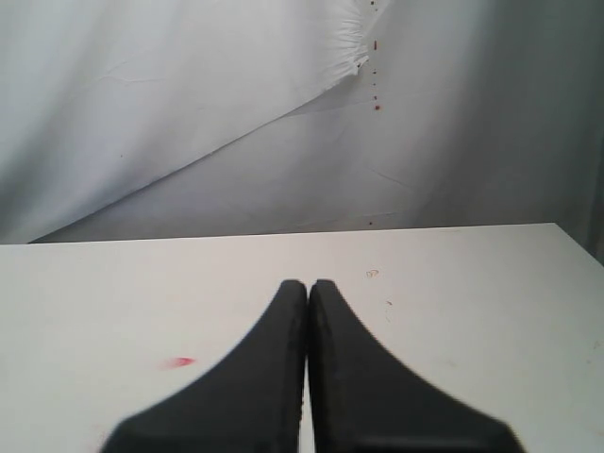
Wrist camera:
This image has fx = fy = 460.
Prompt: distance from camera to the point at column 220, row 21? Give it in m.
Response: Somewhere near 0.869 metres.

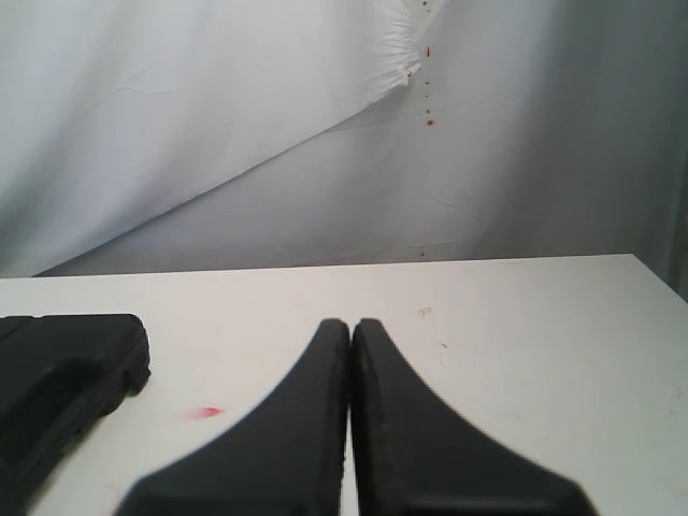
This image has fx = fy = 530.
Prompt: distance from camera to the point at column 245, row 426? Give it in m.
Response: Somewhere near 0.073 metres.

